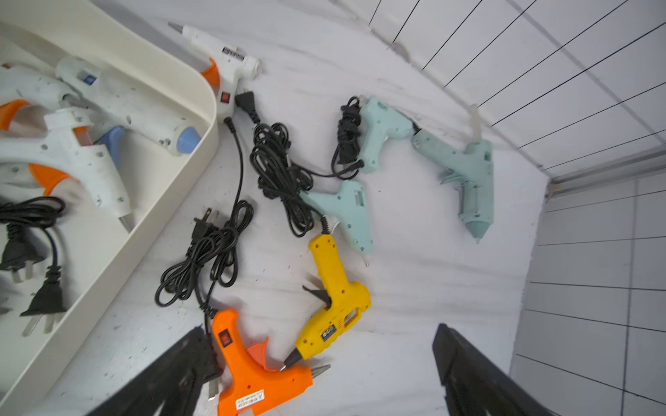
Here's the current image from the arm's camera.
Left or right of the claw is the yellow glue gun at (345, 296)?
right
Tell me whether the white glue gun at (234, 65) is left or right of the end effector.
left
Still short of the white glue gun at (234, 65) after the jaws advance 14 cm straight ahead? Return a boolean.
true
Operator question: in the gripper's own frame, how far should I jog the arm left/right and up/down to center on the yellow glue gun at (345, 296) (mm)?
right by 24 mm, then down by 136 mm
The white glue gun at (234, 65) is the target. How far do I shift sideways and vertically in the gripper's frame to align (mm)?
left by 133 mm, then up by 109 mm
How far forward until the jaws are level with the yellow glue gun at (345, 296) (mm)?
153 mm
